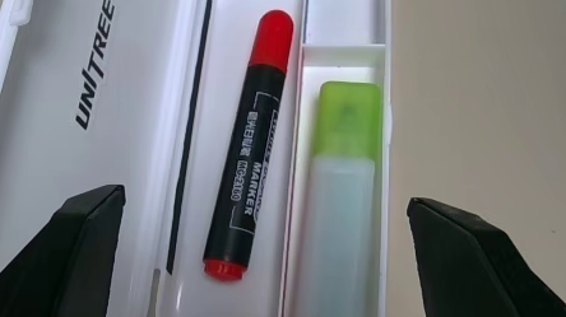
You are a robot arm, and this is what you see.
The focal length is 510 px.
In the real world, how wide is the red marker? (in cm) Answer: 1.7
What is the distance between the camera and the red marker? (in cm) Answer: 19.8
